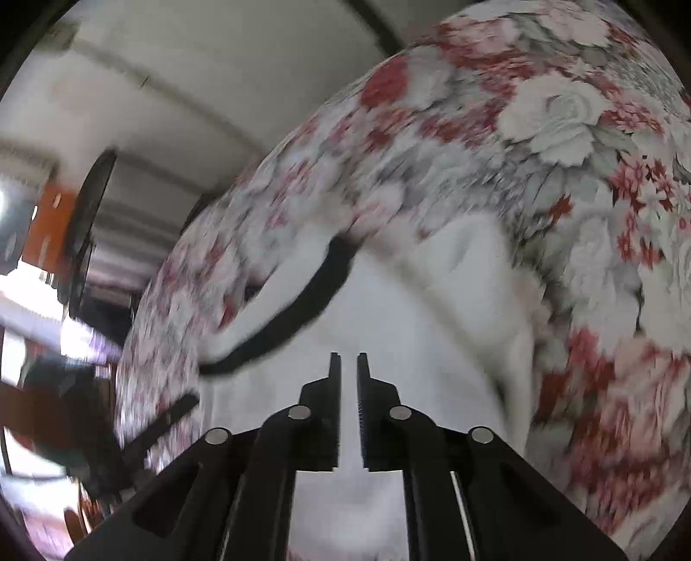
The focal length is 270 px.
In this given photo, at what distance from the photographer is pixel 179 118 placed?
1.715 ft

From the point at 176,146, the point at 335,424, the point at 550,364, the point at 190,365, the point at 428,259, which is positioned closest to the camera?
the point at 335,424

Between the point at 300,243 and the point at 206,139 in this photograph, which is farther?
the point at 206,139

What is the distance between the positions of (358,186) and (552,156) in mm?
156

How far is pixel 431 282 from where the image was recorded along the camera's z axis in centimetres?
15.1

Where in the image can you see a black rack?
[87,224]

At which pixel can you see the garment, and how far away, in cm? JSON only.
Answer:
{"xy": [410, 328], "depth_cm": 15.2}

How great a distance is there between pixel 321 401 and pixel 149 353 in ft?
1.901

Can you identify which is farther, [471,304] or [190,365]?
[190,365]

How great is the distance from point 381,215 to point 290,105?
566 mm

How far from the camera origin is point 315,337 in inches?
8.16

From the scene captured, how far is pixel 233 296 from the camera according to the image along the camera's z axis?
0.305 metres

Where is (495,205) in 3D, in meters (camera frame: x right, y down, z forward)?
(0.092, -0.054, 0.140)

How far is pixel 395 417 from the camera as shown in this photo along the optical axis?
0.076 meters

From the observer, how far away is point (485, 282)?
12.0 centimetres

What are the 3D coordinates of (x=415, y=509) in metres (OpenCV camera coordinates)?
(0.015, 0.048, 0.043)

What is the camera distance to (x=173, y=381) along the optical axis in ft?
1.274

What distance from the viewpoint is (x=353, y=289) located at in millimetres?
193

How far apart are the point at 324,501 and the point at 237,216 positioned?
339 mm
